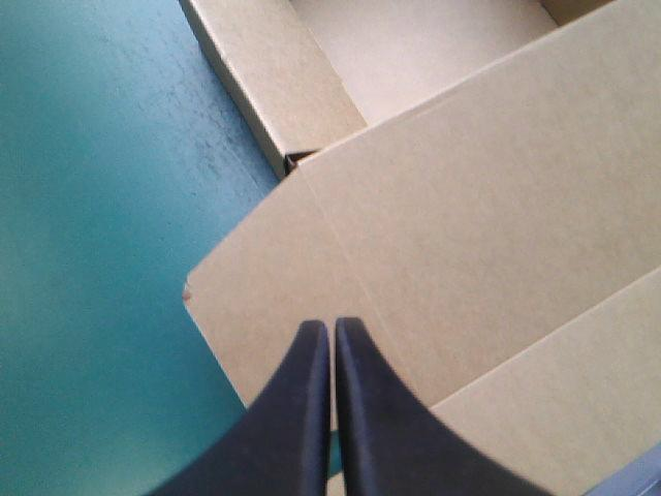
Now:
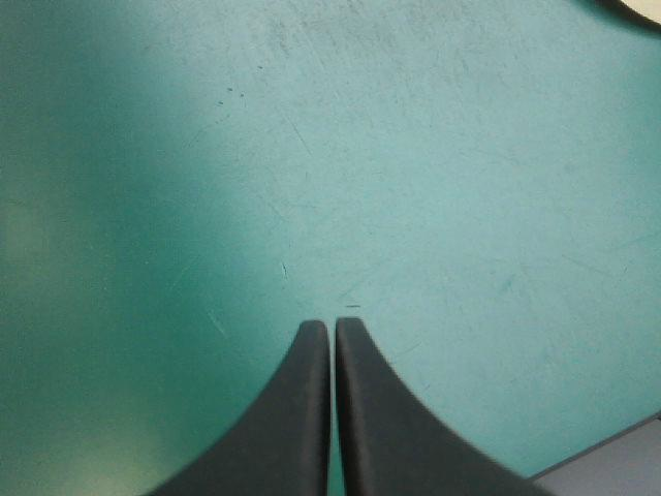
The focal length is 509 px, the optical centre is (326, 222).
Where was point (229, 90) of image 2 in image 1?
[168, 223]
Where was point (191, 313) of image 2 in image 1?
[171, 464]
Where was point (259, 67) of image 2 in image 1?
[193, 194]
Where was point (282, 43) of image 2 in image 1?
[211, 165]
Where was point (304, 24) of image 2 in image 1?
[228, 140]
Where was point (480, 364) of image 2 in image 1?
hidden
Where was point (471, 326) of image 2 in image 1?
hidden
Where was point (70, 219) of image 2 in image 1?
[37, 389]
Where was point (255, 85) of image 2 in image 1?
[192, 214]
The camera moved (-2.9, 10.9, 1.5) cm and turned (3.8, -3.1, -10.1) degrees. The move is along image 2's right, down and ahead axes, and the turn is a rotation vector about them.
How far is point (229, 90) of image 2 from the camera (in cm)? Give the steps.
Match in image 1: (168, 223)
Lens distortion: small
With the camera's turn undone = (168, 223) rotated by (-3.8, 3.1, 10.1) degrees = (197, 231)
Parallax in y = 231 − 90 = 141 px
Pixels from centre = 231 − 222 = 9 px
Depth = (focal length × move down − pixels from centre × move ahead) / parallax = (509 × 10.9 − 9 × 1.5) / 141 = (5548.1 − 13.5) / 141 = 5534.6 / 141 = 39.3 cm
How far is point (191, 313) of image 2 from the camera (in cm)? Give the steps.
Match in image 1: (171, 464)
Lens distortion: small
With the camera's turn undone = (171, 464) rotated by (-3.8, 3.1, 10.1) degrees = (153, 472)
Parallax in y = 472 − 313 = 159 px
Pixels from centre = 472 − 222 = 250 px
Depth = (focal length × move down − pixels from centre × move ahead) / parallax = (509 × 10.9 − 250 × 1.5) / 159 = (5548.1 − 375) / 159 = 5173.1 / 159 = 32.5 cm
